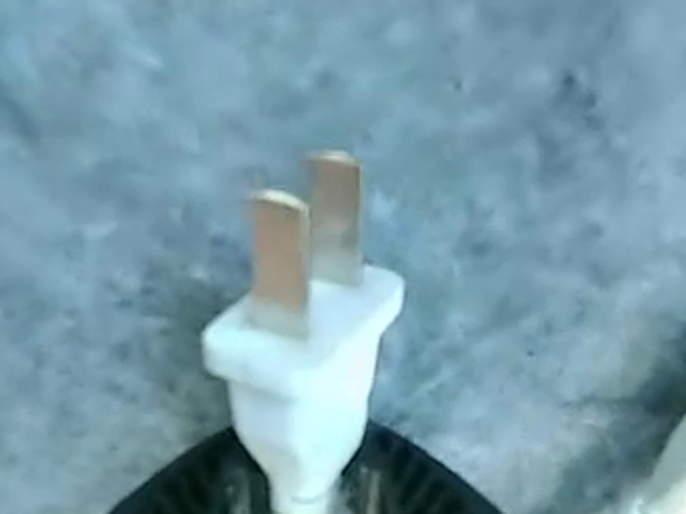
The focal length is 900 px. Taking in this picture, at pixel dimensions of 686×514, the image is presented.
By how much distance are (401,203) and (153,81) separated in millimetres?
30

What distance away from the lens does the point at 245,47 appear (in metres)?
0.096

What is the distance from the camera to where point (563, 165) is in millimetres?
100

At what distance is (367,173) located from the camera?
101 mm

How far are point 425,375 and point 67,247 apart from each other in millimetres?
45

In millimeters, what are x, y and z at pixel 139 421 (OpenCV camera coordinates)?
(-26, 21, 115)

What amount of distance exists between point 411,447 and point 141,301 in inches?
1.48

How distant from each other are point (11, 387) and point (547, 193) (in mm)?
70

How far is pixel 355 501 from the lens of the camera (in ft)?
0.364

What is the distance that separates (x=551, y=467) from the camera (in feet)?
0.380

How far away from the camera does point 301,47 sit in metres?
0.096

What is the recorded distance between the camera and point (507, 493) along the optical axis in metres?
0.118

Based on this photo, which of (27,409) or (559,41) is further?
(27,409)

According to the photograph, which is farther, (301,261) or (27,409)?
(27,409)

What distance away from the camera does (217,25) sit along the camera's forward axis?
0.312ft

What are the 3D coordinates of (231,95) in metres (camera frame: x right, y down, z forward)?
(-0.012, -0.017, 0.098)

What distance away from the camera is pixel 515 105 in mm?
97

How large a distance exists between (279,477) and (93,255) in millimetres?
34

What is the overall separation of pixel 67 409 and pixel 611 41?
0.078 metres

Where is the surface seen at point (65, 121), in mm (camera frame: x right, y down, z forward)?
(-30, -15, 100)
